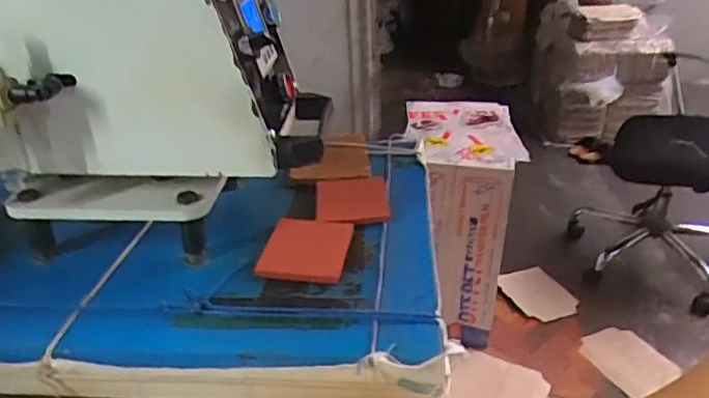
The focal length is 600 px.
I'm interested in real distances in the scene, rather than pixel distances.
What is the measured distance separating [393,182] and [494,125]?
127.6 cm

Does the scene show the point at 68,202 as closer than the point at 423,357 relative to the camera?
No

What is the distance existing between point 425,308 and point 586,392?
1.53 m

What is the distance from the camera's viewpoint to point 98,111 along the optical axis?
504 millimetres

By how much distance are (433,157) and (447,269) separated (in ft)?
1.26

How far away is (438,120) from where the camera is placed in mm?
1925

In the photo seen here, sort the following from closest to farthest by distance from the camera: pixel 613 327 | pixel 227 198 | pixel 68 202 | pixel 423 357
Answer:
pixel 423 357 < pixel 68 202 < pixel 227 198 < pixel 613 327

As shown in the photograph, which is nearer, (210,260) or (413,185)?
(210,260)

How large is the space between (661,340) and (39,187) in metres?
2.12

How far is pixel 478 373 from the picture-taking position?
184.1 centimetres

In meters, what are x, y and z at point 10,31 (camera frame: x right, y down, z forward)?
(-0.268, -0.131, 0.469)

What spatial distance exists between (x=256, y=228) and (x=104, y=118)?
185 millimetres

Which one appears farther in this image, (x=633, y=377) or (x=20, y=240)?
(x=633, y=377)

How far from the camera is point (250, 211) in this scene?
0.63 metres

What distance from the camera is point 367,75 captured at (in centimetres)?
194.7

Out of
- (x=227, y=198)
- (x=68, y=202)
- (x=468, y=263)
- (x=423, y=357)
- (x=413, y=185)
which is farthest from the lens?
(x=468, y=263)

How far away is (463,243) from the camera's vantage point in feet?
5.92

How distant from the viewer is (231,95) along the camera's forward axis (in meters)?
0.49

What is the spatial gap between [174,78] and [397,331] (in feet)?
0.89

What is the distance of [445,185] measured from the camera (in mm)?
1656

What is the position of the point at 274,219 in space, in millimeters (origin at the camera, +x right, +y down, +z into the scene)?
(-84, 21, 628)

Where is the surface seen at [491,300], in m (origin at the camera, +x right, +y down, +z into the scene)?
(0.434, 0.319, 1.898)

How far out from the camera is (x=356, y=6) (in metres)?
1.68
